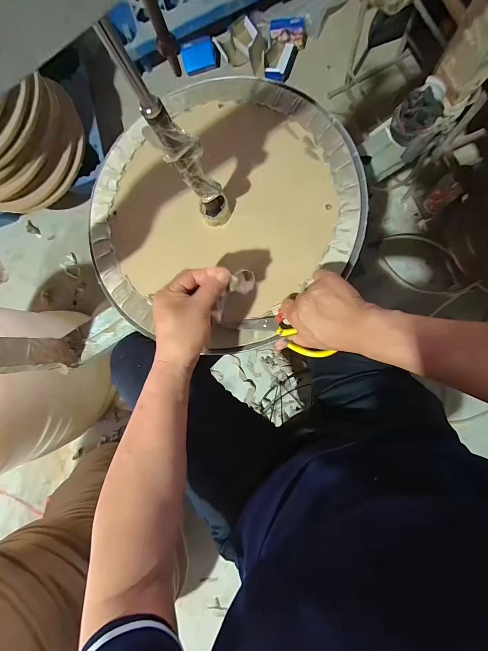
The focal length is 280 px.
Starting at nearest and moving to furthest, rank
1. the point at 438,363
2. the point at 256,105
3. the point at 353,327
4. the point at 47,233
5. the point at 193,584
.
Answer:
the point at 438,363
the point at 353,327
the point at 256,105
the point at 193,584
the point at 47,233

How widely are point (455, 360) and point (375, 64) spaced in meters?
1.316

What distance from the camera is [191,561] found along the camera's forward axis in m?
1.002

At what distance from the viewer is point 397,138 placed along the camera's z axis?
55.7 centimetres

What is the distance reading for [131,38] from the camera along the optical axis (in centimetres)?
109.7

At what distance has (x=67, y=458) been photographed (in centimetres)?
112.0

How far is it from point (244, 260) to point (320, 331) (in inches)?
7.19

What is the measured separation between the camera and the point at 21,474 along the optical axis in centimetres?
118.2

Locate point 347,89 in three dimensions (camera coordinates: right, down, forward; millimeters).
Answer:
(375, -852, 996)

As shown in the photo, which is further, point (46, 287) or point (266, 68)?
point (46, 287)

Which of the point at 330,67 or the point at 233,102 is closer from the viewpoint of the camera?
the point at 233,102

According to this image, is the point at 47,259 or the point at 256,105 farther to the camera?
the point at 47,259

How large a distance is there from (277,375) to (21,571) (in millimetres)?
812

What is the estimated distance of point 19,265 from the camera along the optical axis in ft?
3.902

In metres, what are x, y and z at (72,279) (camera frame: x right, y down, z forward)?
(-0.754, -0.200, 1.212)

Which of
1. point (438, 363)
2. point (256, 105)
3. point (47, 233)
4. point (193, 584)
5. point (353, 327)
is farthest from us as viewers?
point (47, 233)

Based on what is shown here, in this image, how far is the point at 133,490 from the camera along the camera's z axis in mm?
275

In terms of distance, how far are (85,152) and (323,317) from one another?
116.2 centimetres

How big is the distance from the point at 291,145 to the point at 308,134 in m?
0.031

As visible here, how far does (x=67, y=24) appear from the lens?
157 millimetres

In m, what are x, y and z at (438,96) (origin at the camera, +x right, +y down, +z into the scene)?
(0.362, -0.426, 0.513)

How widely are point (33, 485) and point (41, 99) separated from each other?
147.4cm

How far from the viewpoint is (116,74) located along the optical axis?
44.64 inches
